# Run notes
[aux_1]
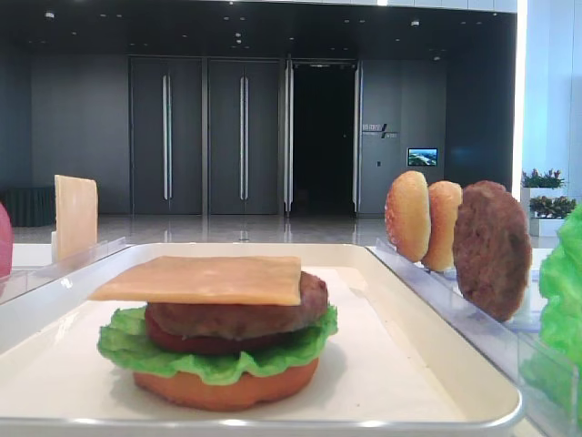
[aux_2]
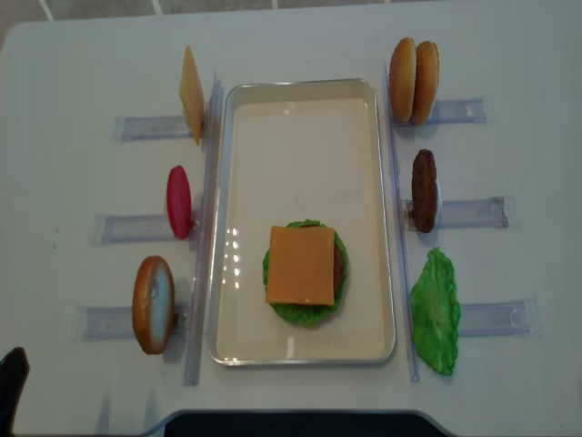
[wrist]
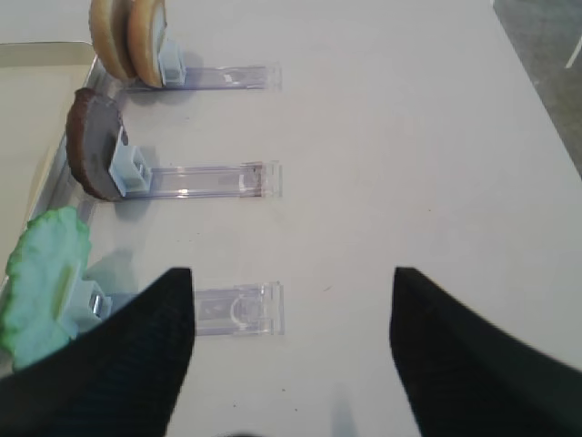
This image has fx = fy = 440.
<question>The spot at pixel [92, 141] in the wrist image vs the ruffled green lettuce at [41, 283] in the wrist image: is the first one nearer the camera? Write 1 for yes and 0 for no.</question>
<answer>0</answer>
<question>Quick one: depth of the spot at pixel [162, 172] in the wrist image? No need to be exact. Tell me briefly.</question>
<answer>42 cm, roughly.</answer>
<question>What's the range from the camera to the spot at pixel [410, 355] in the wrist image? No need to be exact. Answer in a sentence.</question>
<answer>The camera is 11 cm from the spot at pixel [410, 355] in the wrist image.</answer>
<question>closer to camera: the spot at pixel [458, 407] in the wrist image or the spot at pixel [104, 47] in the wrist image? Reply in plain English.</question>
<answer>The spot at pixel [458, 407] in the wrist image, I think.</answer>
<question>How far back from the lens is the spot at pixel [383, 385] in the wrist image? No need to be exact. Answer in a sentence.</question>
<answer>I'd estimate 30 cm.</answer>
